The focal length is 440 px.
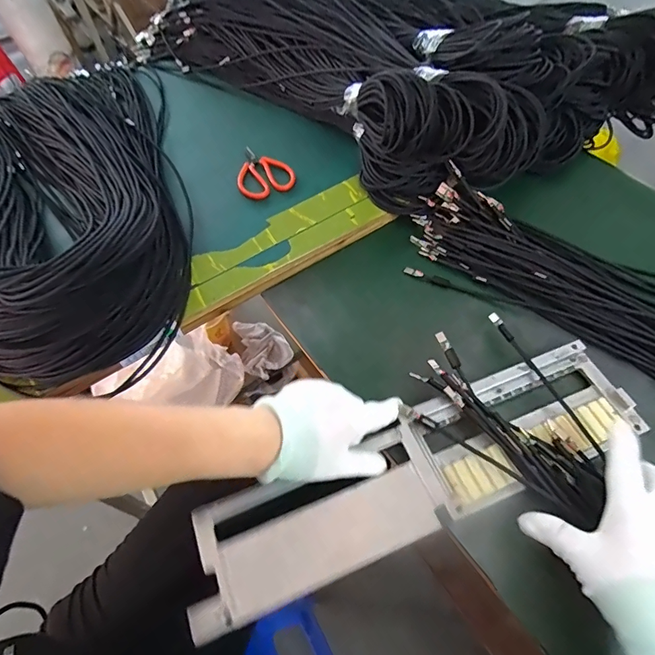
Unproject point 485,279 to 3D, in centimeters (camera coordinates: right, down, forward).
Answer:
(18.1, -5.5, 49.9)

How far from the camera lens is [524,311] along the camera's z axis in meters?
0.474

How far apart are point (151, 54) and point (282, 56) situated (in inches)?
12.67

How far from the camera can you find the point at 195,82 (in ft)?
2.531

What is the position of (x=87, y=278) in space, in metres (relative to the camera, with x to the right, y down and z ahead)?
(-0.222, -0.045, 0.405)

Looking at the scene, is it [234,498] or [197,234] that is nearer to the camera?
[234,498]

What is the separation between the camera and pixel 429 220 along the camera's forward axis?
21.47 inches

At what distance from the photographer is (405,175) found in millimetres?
549

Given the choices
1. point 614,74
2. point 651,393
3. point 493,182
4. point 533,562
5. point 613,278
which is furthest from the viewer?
point 614,74

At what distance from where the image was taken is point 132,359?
0.459 metres

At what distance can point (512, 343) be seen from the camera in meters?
0.442

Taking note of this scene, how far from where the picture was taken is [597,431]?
393mm

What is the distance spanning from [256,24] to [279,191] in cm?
35.7

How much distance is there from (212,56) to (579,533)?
87.9 cm

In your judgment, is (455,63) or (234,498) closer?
(234,498)

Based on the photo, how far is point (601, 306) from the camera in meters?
0.452

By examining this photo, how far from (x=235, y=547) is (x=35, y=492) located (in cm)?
15.0

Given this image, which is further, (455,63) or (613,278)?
(455,63)

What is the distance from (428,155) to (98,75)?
2.170 ft

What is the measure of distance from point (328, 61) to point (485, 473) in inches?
24.06

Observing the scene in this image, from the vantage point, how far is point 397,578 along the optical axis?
3.428 feet

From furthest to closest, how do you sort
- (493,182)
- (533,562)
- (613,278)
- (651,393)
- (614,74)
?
(614,74) → (493,182) → (613,278) → (651,393) → (533,562)

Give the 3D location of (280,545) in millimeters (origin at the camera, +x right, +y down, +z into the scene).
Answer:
(-38, 174, 350)
